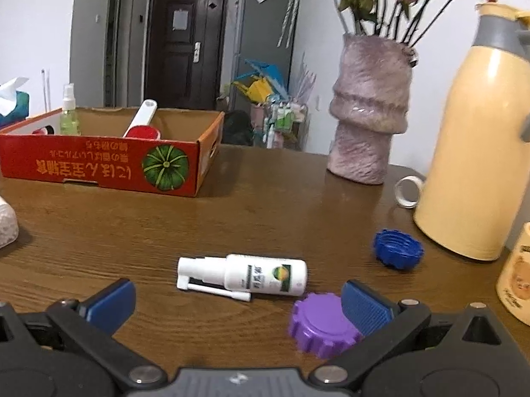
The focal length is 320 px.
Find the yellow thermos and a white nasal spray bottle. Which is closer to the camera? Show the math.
Yellow thermos: pixel (487, 139), depth ≈ 26.2 cm
White nasal spray bottle: pixel (245, 277), depth ≈ 22.9 cm
Compare the depths: 22.9 < 26.2
Answer: white nasal spray bottle
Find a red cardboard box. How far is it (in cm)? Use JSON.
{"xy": [99, 169], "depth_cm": 37.6}
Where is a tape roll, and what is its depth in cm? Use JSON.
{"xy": [409, 192], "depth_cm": 43.6}
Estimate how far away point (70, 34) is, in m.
2.154
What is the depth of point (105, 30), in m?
2.843
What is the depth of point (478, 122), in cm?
26.7
